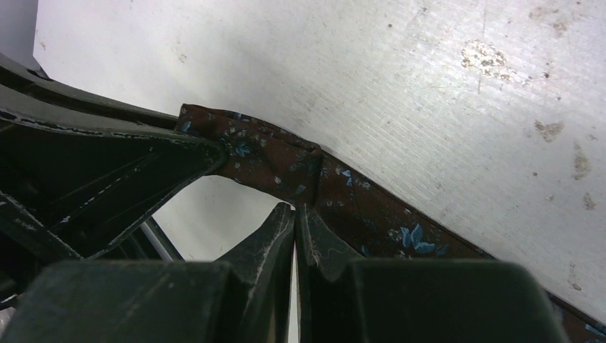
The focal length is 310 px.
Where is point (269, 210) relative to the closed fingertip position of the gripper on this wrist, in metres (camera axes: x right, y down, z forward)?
(-0.017, 0.007, 0.048)

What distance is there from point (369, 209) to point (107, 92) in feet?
0.932

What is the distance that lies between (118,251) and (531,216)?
0.320 meters

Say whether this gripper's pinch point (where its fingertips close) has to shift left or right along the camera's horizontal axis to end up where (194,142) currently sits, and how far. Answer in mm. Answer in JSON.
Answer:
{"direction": "left", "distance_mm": 48}

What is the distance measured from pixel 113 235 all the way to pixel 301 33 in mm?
139

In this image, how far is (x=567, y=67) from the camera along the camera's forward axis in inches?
4.34

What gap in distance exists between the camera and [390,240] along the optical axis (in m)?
0.144

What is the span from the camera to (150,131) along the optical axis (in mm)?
135

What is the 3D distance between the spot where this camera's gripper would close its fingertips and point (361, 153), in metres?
0.045

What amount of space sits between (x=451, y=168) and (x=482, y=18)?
0.062 m

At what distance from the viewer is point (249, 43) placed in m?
0.192

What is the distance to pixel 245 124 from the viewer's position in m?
0.160

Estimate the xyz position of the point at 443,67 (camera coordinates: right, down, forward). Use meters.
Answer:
(0.062, -0.045, 0.133)

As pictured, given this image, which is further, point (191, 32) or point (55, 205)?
point (191, 32)

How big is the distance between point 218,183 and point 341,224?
103 millimetres

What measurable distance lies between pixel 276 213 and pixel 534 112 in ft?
0.350

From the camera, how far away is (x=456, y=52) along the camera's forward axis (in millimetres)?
129

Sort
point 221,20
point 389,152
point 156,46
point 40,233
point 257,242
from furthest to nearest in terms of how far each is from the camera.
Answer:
1. point 156,46
2. point 221,20
3. point 389,152
4. point 40,233
5. point 257,242

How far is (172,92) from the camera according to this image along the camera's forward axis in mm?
241

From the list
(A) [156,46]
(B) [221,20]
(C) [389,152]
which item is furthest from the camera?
(A) [156,46]

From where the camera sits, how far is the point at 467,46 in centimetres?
12.7

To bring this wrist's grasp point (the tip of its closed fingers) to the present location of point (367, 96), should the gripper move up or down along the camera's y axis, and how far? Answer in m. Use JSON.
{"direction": "up", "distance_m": 0.055}

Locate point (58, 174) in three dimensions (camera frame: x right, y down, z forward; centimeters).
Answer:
(-9.5, 0.1, 12.0)

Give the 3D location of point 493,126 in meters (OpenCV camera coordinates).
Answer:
(0.078, -0.018, 0.125)

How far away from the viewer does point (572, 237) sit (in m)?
0.114

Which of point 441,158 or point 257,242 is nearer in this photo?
point 257,242

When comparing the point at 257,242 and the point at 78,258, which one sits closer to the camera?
the point at 257,242
